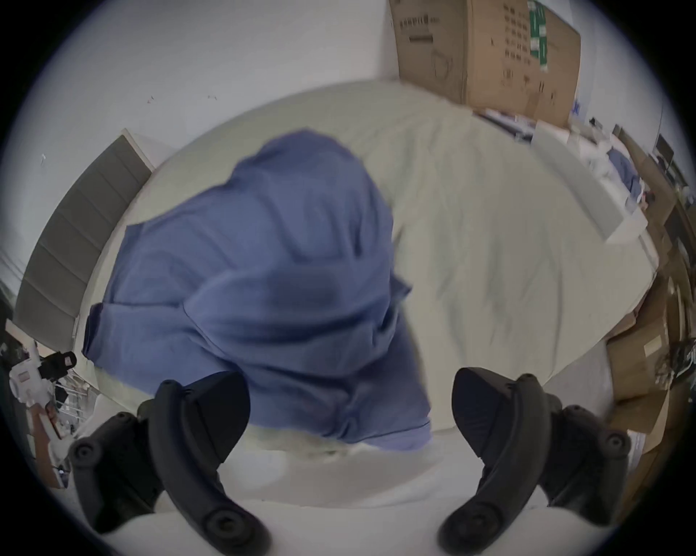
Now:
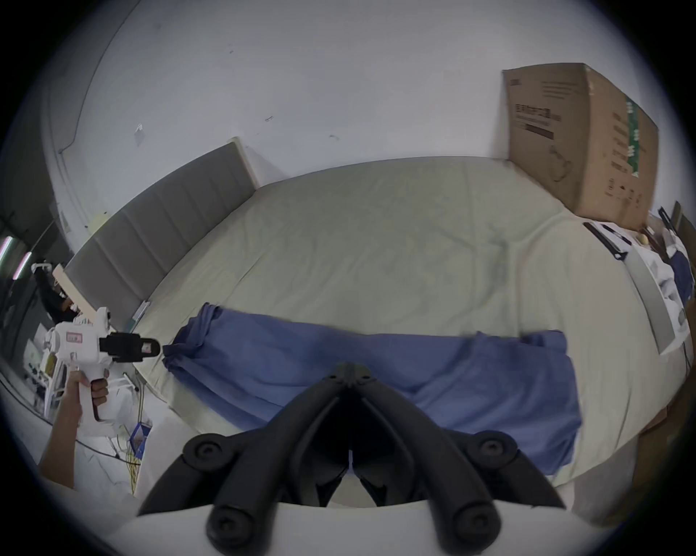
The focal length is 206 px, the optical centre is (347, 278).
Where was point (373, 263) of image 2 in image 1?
[209, 198]
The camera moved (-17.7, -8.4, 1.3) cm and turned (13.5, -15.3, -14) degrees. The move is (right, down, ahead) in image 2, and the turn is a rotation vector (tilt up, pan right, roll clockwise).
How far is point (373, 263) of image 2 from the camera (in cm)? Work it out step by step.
In image 1: (209, 198)
Lens distortion: too large to triangulate
Depth by eye ≈ 38.1 cm
